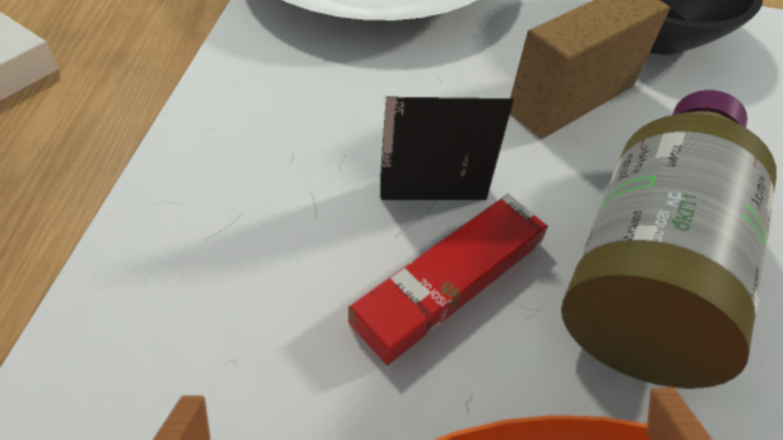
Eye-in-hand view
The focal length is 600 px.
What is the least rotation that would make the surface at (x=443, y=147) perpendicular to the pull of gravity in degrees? 90°
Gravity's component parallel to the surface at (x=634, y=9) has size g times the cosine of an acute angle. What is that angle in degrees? 90°
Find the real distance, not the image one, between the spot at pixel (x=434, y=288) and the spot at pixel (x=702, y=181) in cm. 9.8 centimeters
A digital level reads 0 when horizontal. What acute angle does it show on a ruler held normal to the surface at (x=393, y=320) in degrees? 90°
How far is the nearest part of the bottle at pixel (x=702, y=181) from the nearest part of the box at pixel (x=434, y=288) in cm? 1.8 centimeters
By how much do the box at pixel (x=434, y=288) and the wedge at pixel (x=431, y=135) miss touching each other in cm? 0.9 centimeters
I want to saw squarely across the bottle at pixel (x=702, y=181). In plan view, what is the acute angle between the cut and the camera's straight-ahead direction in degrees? 62°
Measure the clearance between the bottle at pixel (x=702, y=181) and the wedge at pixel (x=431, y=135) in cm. 4.4 centimeters
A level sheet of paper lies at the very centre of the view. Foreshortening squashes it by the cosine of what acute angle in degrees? 38°
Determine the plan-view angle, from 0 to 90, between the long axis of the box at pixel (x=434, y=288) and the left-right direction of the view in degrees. 41°
